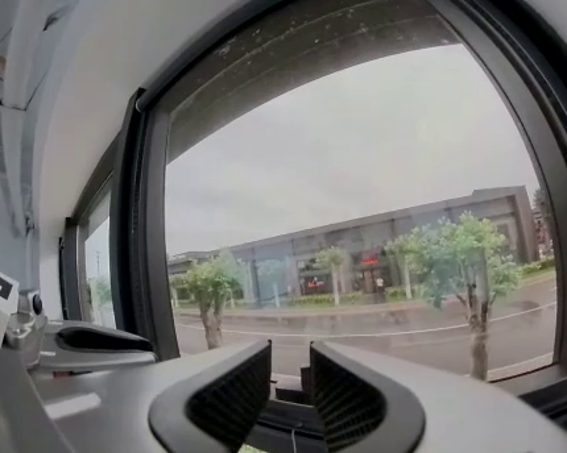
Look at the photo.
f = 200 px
Prompt: Tell me how far into the scene the spot at 396,348 sits, measured from the camera.
Response: 202 millimetres

Prompt: Of the spot at 331,375 and the spot at 425,183, which sits deeper in the scene?
Response: The spot at 425,183

Prompt: please estimate depth for the spot at 406,158
Response: 224 millimetres

Prompt: Along the viewing direction, how far away is the spot at 451,103?
Response: 197 millimetres

Prompt: what depth is the spot at 191,84 at
Response: 440 millimetres

